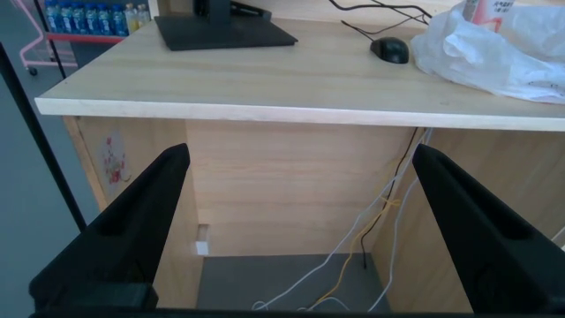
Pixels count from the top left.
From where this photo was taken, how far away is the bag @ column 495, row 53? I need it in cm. 35.8
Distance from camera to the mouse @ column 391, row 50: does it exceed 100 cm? nope
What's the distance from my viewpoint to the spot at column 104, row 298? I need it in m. 0.063
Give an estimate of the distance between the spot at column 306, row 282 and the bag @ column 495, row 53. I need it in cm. 102.6
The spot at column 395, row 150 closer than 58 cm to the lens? nope
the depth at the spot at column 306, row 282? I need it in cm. 116.3
